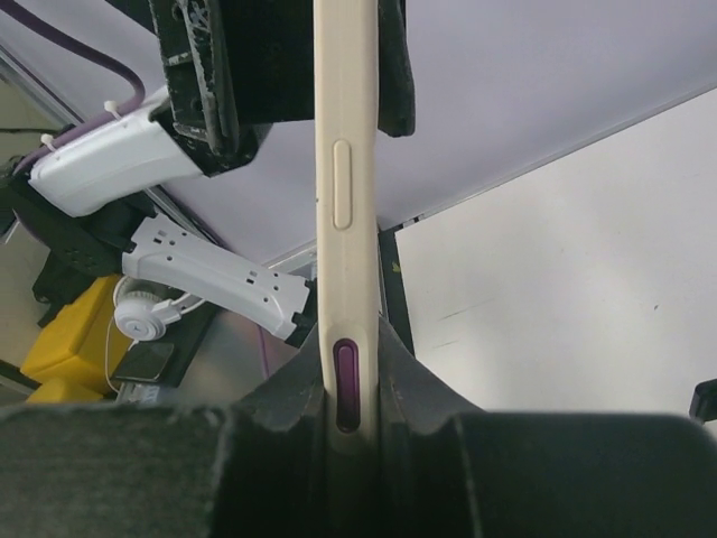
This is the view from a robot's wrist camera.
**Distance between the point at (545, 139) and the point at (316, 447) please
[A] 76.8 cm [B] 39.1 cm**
A

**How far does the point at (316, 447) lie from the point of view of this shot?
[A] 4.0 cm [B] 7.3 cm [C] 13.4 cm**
B

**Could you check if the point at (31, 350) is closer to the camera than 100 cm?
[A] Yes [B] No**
B

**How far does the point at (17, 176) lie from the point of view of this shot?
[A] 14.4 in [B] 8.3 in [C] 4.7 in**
A

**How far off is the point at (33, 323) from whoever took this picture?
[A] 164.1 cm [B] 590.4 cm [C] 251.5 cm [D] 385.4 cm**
C

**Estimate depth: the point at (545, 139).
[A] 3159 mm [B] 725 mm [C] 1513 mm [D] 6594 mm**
B

